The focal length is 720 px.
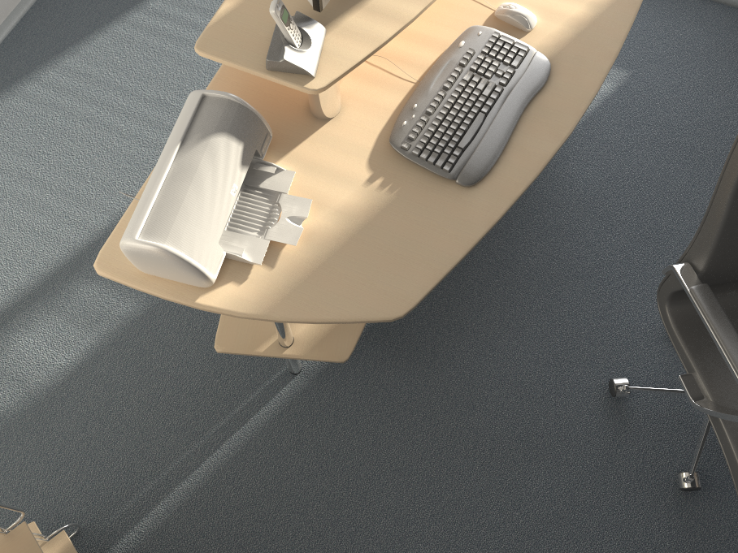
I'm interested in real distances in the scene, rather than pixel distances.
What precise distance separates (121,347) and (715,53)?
97.7 inches

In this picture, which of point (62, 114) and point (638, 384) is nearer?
point (638, 384)

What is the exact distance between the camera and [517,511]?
2.14 metres

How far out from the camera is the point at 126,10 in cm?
293

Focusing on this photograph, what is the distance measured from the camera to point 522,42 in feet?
6.23

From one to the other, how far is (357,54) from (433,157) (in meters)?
0.31

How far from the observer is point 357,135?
1.80 meters

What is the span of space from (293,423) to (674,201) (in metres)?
1.53

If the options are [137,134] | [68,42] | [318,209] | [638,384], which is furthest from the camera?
[68,42]

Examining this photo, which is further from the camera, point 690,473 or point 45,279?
point 45,279

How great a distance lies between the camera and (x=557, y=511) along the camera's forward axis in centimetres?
214

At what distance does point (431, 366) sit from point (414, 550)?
554mm

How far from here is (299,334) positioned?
2.06 m

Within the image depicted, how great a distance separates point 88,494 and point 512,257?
154cm

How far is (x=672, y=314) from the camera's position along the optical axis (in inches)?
73.2

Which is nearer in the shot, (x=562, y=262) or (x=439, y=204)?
(x=439, y=204)

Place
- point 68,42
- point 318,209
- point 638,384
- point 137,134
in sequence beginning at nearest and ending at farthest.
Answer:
point 318,209, point 638,384, point 137,134, point 68,42

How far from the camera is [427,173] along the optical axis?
175cm

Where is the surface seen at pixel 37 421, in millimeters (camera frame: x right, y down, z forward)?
(-1034, 454, 2244)

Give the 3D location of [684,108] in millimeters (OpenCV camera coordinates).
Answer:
(1190, -634, 2723)

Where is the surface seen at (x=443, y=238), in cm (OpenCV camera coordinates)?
(17, -9, 168)

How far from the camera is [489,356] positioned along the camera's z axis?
2329 millimetres

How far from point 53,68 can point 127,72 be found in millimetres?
298
